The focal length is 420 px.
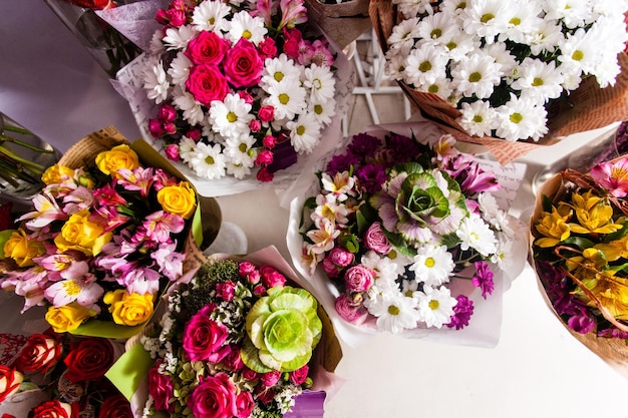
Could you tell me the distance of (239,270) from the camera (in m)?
0.75

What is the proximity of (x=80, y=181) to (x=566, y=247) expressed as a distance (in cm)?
86

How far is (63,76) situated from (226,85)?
57 cm

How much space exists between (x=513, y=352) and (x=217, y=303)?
0.72 m

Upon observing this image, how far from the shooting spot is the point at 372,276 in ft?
2.27

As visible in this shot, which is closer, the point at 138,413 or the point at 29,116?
the point at 138,413

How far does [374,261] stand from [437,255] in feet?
0.33

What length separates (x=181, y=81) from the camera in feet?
2.54

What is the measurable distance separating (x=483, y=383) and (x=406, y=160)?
0.56 meters

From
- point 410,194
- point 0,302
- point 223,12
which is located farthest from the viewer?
point 0,302

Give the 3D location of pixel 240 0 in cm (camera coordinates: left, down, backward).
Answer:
(14, -40, -82)

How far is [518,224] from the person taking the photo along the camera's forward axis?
0.79 meters

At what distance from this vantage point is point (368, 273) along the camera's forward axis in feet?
2.23

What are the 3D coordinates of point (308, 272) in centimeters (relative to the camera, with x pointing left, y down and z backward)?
(1, 11, -76)

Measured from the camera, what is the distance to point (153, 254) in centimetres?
71

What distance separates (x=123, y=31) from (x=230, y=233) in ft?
1.61

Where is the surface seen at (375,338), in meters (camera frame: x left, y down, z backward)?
(-0.15, 0.31, -1.00)

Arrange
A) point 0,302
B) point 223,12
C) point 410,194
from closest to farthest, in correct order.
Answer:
1. point 410,194
2. point 223,12
3. point 0,302

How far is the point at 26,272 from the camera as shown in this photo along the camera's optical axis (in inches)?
28.4

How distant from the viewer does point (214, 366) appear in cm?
69

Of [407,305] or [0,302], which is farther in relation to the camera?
[0,302]

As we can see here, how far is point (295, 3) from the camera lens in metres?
0.77

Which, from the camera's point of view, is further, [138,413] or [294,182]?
[294,182]
